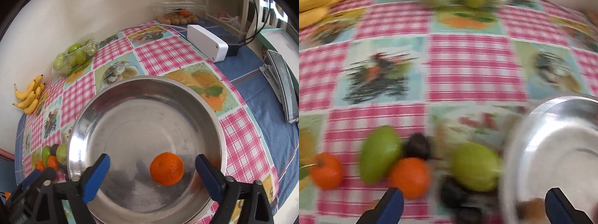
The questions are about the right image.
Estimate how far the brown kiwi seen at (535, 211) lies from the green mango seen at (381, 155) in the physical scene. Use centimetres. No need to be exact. 15 cm.
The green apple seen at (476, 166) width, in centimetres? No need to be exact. 4 cm.
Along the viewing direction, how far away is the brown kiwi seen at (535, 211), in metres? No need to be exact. 0.17 m.
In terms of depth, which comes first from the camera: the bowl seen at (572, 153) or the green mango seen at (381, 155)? The green mango.
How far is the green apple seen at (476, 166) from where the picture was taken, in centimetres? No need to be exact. 16 cm.
